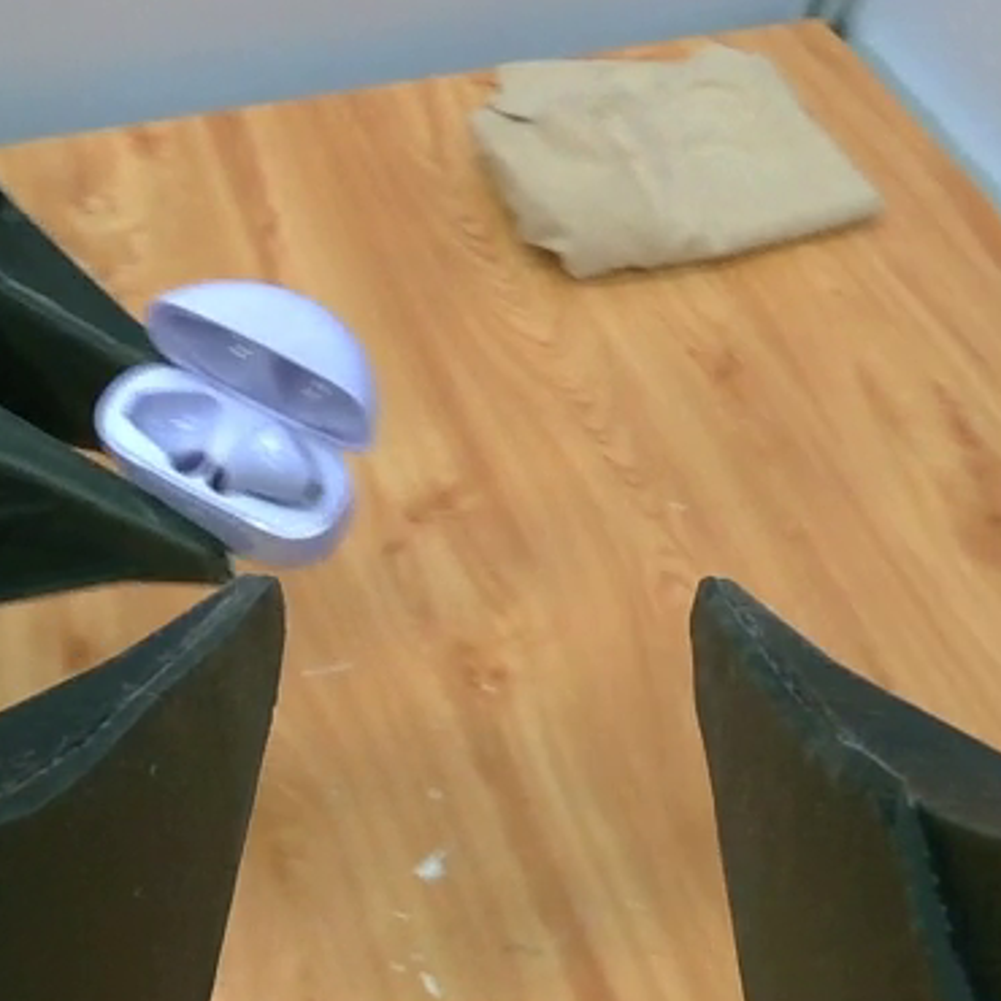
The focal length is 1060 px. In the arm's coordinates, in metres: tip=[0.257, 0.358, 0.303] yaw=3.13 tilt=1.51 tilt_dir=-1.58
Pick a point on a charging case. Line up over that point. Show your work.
Charging case: pixel (258, 353)
Where the gripper would land: (411, 999)
Gap right in the image ≈ -0.041 m
Gap up in the image ≈ 0.054 m
Image right, in the arm's axes = (cos(yaw), sin(yaw)) = (cos(3.13), sin(3.13)) = (-1.000, 0.012)
Image up, in the arm's axes = (-sin(yaw), cos(yaw)) = (-0.012, -1.000)
Move = gap right · image right + gap up · image up = -0.041 · (-1.000, 0.012) + 0.054 · (-0.012, -1.000) = (0.040, -0.054) m
New position = tip + move = (0.257, 0.358) + (0.040, -0.054) = (0.297, 0.304) m
Distance to move = √(0.040² + (-0.054)²) = 0.067 m
Lined up to begin with (within 0.02 m)? 0.067 ≥ 0.02, so no
